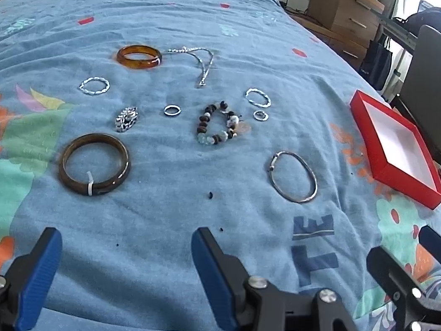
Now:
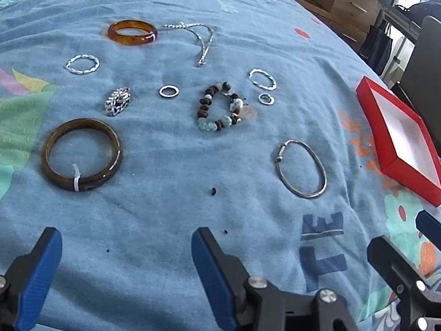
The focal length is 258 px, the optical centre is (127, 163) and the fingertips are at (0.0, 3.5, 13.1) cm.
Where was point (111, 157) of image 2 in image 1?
[120, 167]
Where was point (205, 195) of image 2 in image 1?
[203, 199]
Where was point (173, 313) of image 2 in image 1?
[175, 298]
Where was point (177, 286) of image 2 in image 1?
[178, 275]
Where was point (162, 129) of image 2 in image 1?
[166, 143]
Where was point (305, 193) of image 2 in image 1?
[296, 197]
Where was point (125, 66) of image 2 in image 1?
[133, 88]
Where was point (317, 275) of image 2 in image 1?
[309, 271]
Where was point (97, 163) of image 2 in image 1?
[108, 171]
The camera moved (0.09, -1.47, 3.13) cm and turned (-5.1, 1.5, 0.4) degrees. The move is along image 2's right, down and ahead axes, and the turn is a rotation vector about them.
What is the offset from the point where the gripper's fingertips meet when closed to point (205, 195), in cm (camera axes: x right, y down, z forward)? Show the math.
Same point in image 1: (203, 199)
Lens distortion: small
Corrected for the turn = (203, 199) rotated by (5.1, -1.5, -0.4) degrees = (195, 175)
Disparity in y = 175 − 195 = -20 px
Pixels from centre = 175 − 163 = 12 px
Depth = (focal length × move down − pixels from centre × move ahead) ÷ disparity = (258 × (-1.47) − 12 × 3.13) ÷ (-20) = (-379.26 − 37.56) ÷ (-20) = -416.82 ÷ (-20) = 20.8 cm
Right of the camera ≈ 6.6 cm
Down from the camera ≈ 2.7 cm
From the fingertips = (right, down, depth) − fingertips = (6.6, 2.7, 20.8) − (0.0, 3.5, 13.1) = (6.6, -0.8, 7.7) cm
If I closed now, would that point be between the fingertips? no
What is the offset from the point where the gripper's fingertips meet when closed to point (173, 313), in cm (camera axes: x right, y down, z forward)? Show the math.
Same point in image 1: (175, 298)
Lens distortion: too large to triangulate
Depth by eye ≈ 14.9 cm
Right of the camera ≈ 3.0 cm
Down from the camera ≈ 9.9 cm
From the fingertips = (right, down, depth) − fingertips = (3.0, 9.9, 14.9) − (0.0, 3.5, 13.1) = (3.0, 6.4, 1.8) cm
If I closed now, would that point be between the fingertips? no
